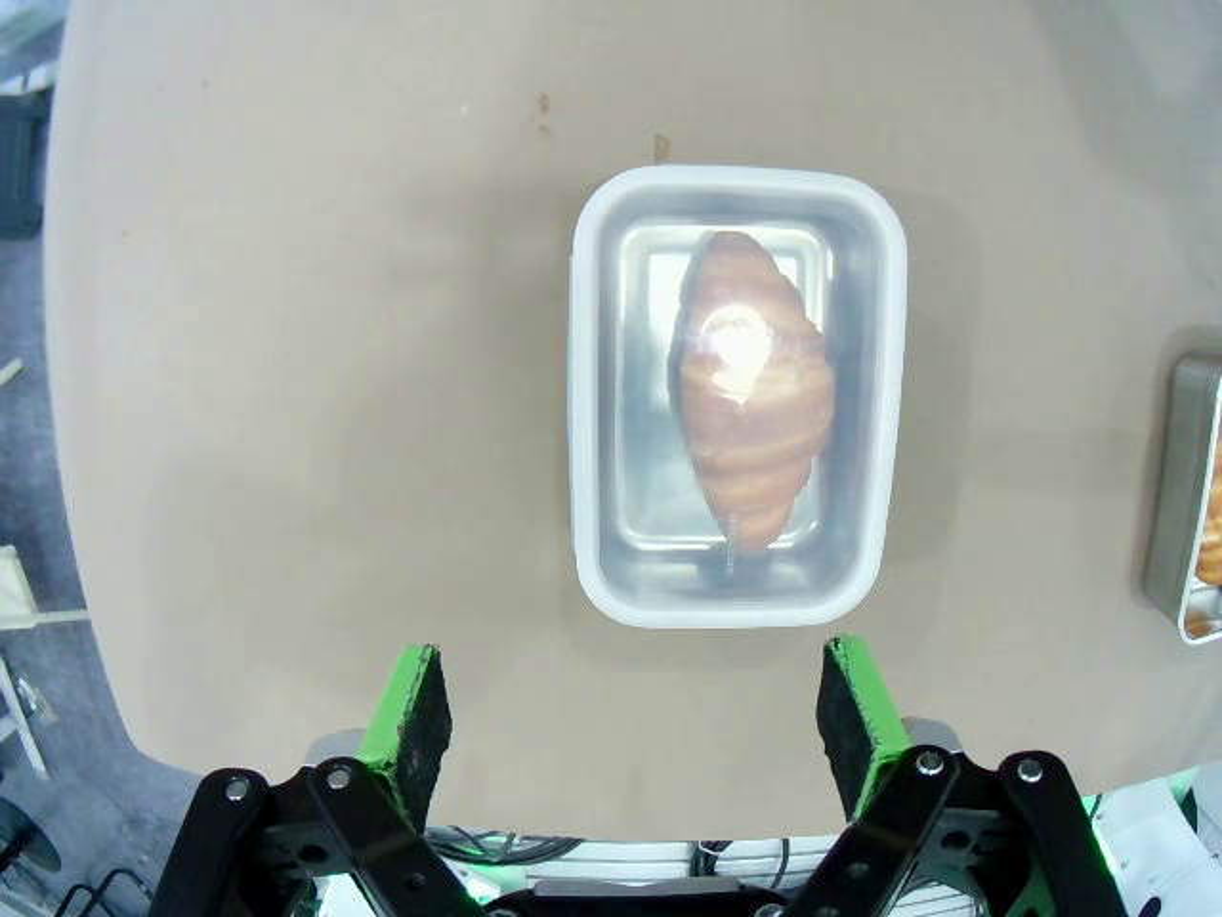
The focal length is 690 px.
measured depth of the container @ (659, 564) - 35.1 cm.
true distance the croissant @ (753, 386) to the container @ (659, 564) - 11.4 cm.
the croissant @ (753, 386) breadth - 6.8 cm.
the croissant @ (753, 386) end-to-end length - 13.4 cm.
